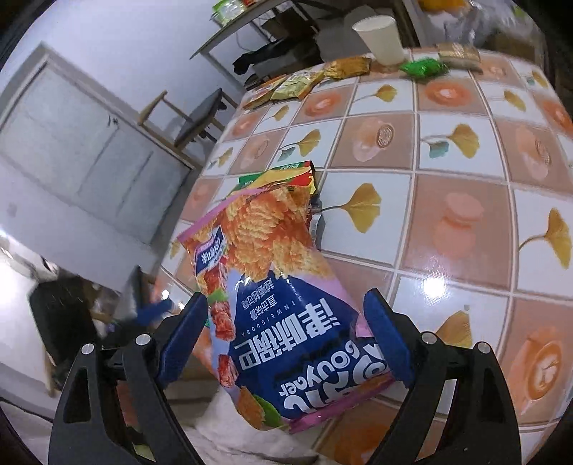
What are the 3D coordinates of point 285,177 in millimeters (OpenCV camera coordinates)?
(2, -63, 229)

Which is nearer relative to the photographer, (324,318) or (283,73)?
(324,318)

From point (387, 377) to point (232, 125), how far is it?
557 millimetres

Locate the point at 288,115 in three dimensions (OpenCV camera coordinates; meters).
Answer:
(0.009, -0.213, 0.349)

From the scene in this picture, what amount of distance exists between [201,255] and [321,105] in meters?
0.292

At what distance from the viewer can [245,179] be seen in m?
0.323

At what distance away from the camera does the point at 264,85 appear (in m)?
0.463

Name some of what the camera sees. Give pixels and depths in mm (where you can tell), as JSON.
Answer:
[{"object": "tiled table", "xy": [462, 222], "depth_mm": 132}, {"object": "small green wrapper", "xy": [424, 68]}, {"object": "purple-and-orange snack bag", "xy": [272, 286], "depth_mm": 133}]

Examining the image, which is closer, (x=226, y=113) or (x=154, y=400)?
(x=154, y=400)

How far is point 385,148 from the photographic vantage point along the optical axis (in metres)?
0.205

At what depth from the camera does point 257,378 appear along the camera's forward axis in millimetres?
122

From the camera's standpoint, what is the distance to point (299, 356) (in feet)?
0.367

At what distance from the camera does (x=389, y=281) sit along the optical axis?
151 mm

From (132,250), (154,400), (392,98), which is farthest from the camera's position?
(132,250)

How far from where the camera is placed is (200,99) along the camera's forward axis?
1.336 metres

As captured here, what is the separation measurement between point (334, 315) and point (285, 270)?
0.040 m

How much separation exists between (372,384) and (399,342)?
0.062 m

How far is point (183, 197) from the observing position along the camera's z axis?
166.1 centimetres
